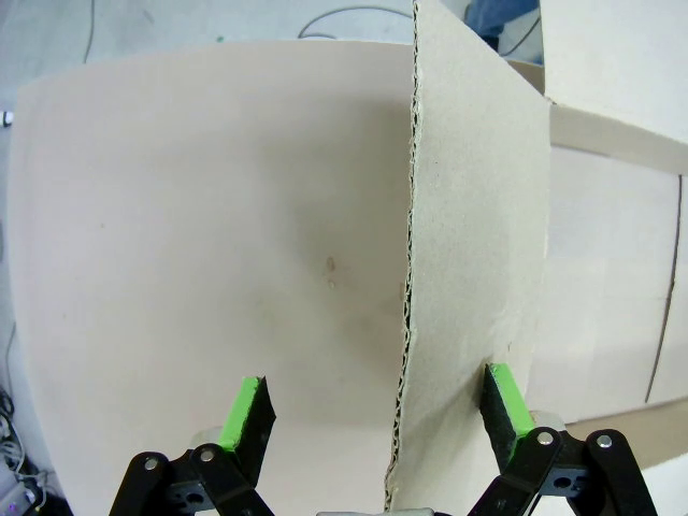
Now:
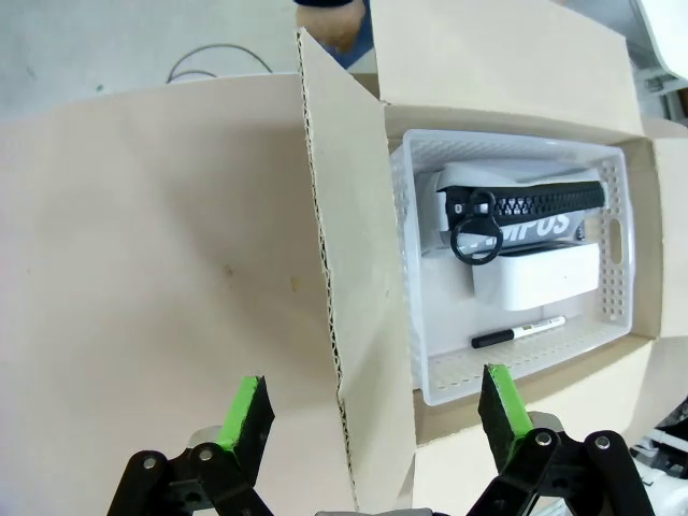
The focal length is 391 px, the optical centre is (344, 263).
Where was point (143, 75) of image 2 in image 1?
[264, 34]
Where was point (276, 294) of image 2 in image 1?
[366, 292]
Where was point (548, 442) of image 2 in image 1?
on the gripper
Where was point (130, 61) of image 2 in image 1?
[252, 18]
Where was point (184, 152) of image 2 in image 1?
[289, 115]
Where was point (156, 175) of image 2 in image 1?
[253, 137]
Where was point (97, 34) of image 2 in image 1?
out of view
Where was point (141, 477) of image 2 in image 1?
on the gripper
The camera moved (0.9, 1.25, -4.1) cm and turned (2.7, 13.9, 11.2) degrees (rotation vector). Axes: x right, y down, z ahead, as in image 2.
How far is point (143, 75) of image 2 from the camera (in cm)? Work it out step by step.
Match in image 1: (264, 34)
Lens distortion: too large to triangulate
Depth by eye ~ 106.4 cm
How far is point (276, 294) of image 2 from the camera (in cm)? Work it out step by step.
Match in image 1: (366, 292)
Lens distortion: small
Without the rotation = (366, 292) rotated by (-2.7, -13.9, -11.2) degrees = (278, 316)
Parallax in y = 316 - 294 = 22 px
Pixels from centre = 316 - 263 = 53 px
Depth = (focal length * move down - pixels from centre * move ahead) / parallax = (391 * 1.25 - 53 * (-4.1)) / 22 = (488.75 - (-217.3)) / 22 = 706.05 / 22 = 32.1 cm
